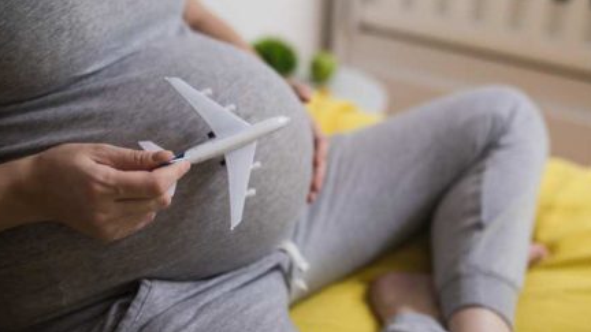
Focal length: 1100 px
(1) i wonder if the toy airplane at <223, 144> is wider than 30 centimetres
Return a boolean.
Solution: false
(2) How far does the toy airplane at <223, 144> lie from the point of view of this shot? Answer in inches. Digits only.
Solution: 39.9
